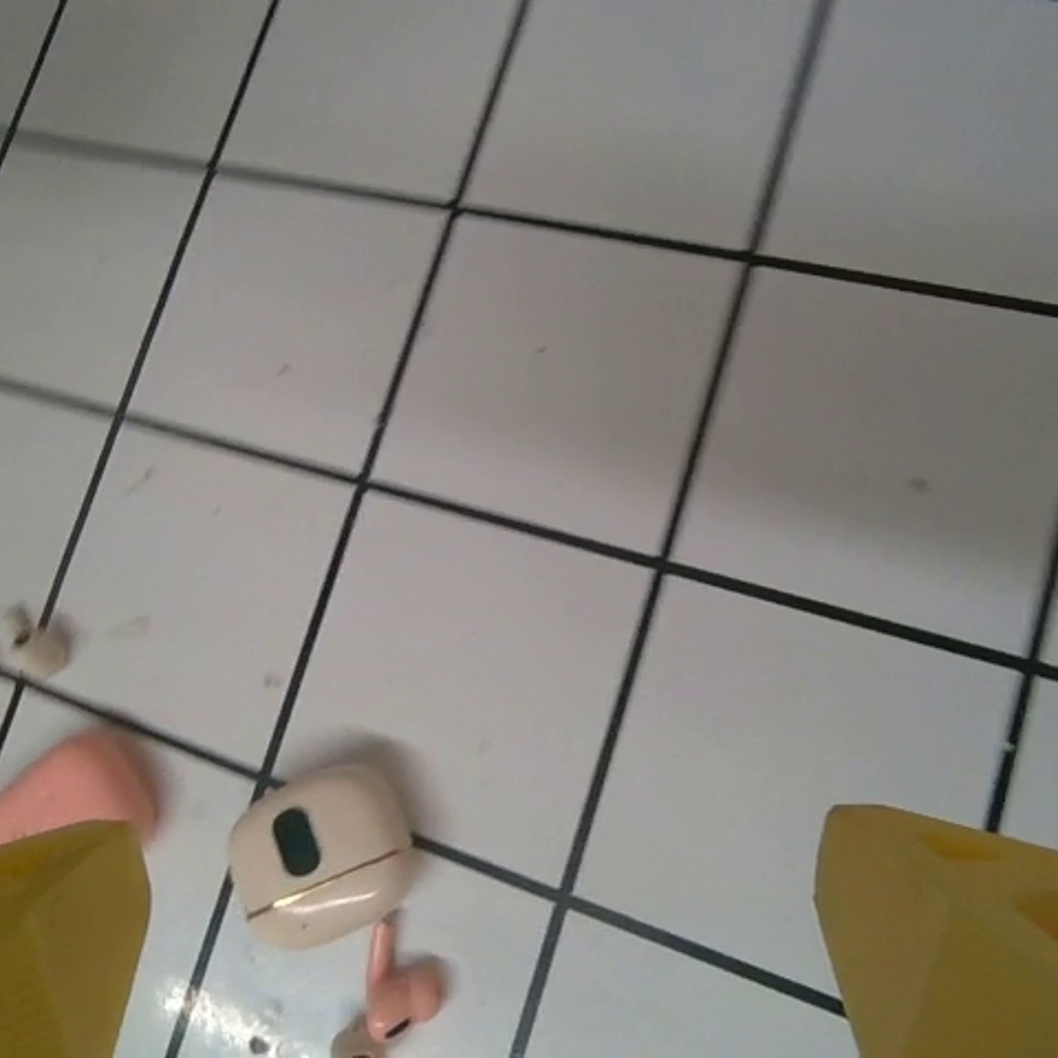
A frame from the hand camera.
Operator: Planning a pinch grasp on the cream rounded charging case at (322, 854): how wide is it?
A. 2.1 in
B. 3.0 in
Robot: A. 2.1 in
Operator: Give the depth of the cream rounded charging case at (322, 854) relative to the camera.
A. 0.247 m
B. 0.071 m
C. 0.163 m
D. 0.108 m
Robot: A. 0.247 m
